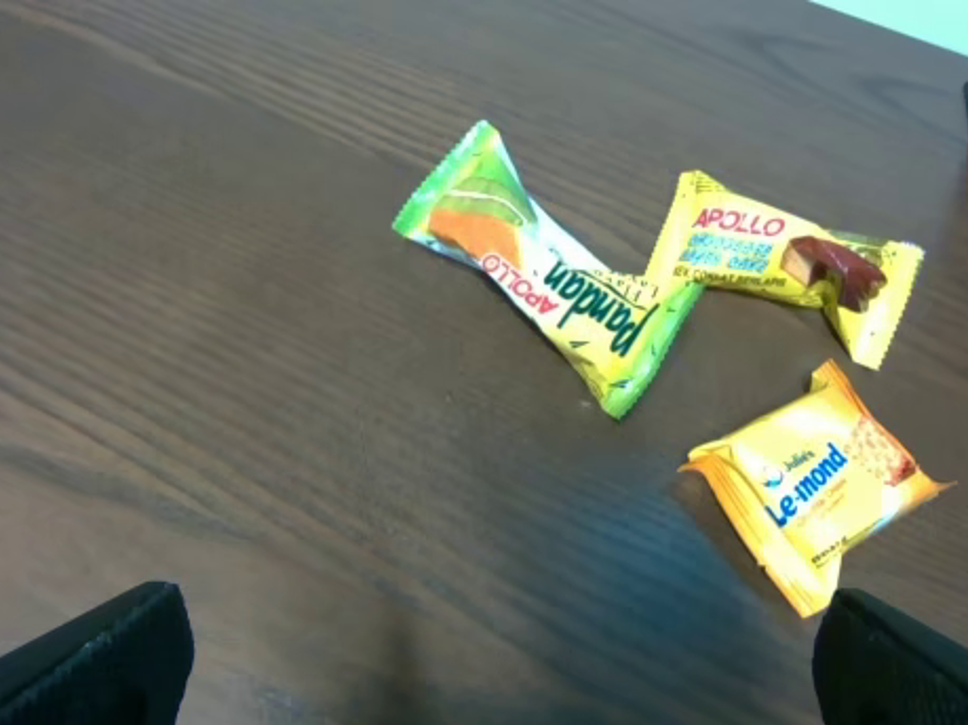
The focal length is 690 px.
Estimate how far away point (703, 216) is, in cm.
28.9
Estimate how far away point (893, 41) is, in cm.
49.2
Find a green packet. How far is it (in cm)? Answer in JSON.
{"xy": [608, 315], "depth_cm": 24.0}
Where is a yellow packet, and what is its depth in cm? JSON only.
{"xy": [815, 475], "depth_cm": 21.9}
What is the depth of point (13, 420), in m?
0.21
